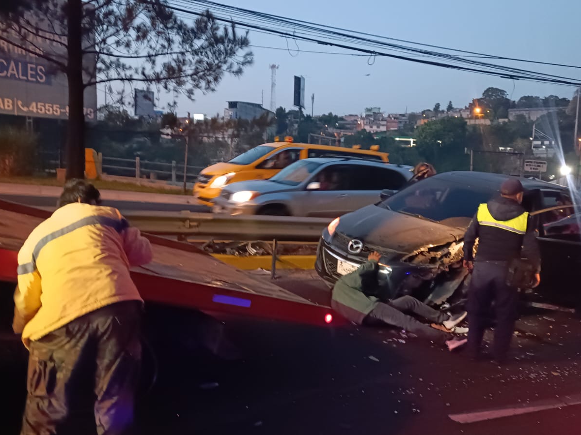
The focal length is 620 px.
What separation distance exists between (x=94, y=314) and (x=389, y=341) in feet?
11.5

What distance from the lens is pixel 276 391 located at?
14.8ft

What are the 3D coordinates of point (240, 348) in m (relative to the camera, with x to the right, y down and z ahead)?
(-0.43, 1.11, 5.27)

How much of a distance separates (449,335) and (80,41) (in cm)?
749

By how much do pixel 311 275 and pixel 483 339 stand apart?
293 centimetres

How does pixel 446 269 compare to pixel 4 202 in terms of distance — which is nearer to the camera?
pixel 4 202

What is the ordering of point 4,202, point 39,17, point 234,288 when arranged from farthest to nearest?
point 39,17, point 4,202, point 234,288

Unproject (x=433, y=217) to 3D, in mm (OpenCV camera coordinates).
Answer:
(1642, 6, 7076)

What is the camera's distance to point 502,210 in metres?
5.39

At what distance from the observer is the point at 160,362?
178 inches

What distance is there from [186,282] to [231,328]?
6.52 ft

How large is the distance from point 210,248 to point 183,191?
14665mm

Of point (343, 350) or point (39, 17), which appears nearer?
point (343, 350)

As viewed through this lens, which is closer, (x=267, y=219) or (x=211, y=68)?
(x=267, y=219)

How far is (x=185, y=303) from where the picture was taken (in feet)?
12.0

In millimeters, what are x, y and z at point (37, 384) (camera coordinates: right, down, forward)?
(-1236, 817, 3038)

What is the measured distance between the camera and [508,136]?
133ft

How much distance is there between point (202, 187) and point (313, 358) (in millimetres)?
10388

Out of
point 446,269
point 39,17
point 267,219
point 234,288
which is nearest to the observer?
point 234,288

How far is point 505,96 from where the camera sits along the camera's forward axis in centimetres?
5661

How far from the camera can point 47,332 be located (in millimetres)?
2936

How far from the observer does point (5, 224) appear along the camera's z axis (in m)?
4.37

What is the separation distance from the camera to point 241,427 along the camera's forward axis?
389cm
